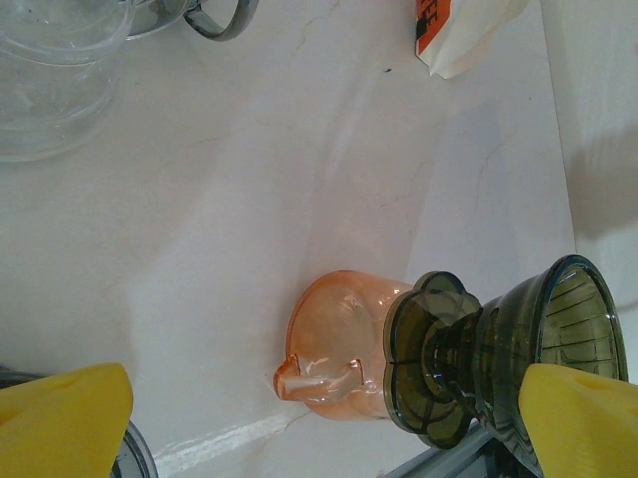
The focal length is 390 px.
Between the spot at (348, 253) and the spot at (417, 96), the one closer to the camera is the spot at (348, 253).
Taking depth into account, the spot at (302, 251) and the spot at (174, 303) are 4 in apart.
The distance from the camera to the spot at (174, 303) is 9 in.
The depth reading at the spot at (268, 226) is 11 in.
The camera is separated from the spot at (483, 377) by 7 in.
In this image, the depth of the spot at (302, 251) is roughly 11 in.
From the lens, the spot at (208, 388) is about 9 in away.
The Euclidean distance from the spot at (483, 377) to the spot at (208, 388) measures 6 in.
